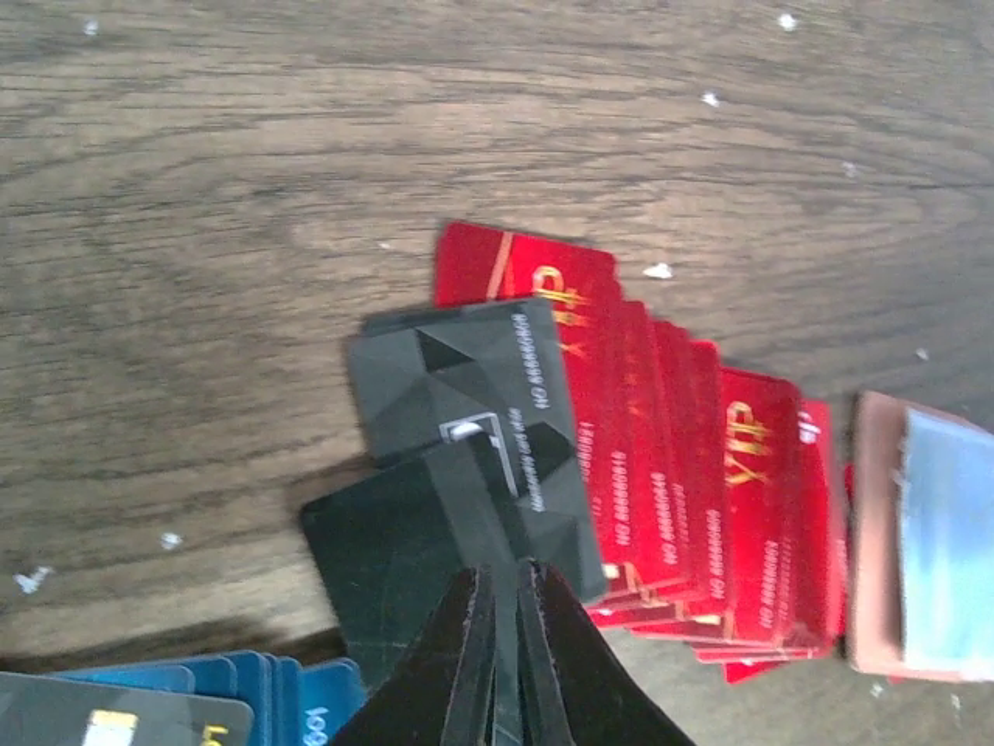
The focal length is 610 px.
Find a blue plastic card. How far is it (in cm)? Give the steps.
Pixel: (948, 508)
Endpoints: (947, 421), (947, 669)
Size in pixels = 669 - 421 = 248 px
Real size ≈ 9.5 cm
Distance = focal length × real size / size in pixels = 610 × 9.5 / 248 = 23.4 cm
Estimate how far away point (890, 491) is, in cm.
23.2
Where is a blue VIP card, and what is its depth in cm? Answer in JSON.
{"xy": [171, 676], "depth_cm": 13.1}
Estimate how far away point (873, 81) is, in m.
0.271
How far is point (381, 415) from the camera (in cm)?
16.0
